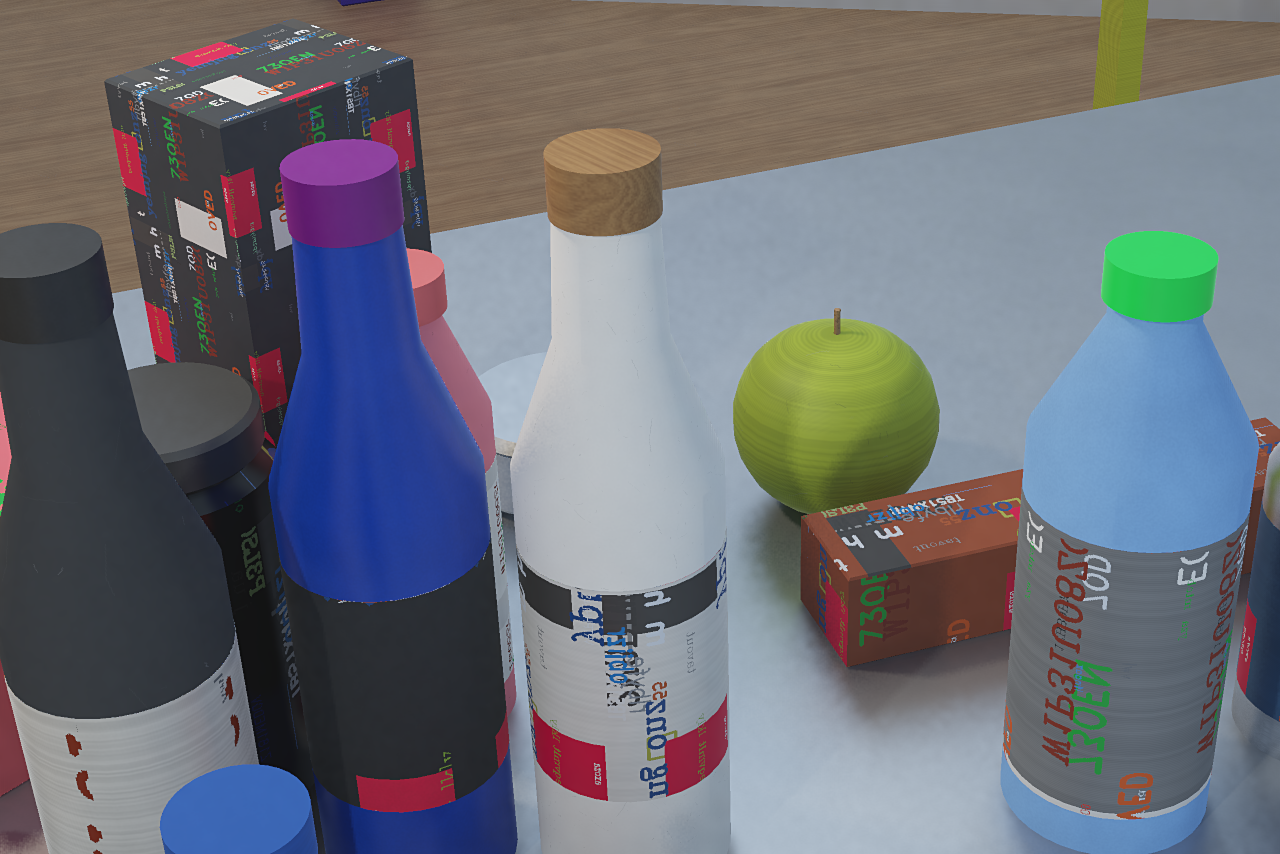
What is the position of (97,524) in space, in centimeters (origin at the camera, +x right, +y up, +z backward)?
(-13.2, -2.4, -47.7)

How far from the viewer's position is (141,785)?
0.506m

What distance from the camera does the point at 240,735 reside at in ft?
1.727

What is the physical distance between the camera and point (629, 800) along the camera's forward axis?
0.571m

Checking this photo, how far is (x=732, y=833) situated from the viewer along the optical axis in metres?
0.616

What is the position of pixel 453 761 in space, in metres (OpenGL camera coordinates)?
(-0.054, -0.097, -0.567)

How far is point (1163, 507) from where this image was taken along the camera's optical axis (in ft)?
1.759

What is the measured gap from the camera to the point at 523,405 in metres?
0.783

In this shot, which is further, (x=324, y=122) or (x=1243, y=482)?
(x=324, y=122)

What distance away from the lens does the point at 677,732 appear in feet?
1.845

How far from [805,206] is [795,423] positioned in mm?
316

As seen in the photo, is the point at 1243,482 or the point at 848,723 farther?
the point at 848,723

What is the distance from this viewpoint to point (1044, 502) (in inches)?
21.94

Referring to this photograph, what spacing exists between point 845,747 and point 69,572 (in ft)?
0.912

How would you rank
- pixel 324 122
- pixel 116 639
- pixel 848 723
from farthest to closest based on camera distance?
pixel 848 723
pixel 324 122
pixel 116 639

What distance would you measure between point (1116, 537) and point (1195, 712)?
0.234 feet

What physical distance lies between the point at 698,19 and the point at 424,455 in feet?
10.215

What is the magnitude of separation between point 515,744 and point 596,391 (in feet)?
0.609

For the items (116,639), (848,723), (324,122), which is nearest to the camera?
(116,639)

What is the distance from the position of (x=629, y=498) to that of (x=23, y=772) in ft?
0.838

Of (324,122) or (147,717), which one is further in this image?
(324,122)

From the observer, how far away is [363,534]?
52.1cm

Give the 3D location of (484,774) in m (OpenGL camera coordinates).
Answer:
(-0.046, -0.103, -0.579)
